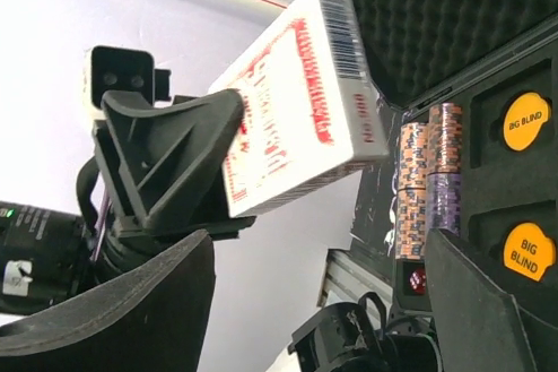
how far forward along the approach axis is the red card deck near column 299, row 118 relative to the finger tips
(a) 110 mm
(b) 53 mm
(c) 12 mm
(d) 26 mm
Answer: b
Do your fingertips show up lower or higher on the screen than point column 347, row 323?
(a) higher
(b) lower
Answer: a
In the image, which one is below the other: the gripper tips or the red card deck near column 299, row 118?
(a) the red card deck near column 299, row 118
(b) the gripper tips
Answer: b
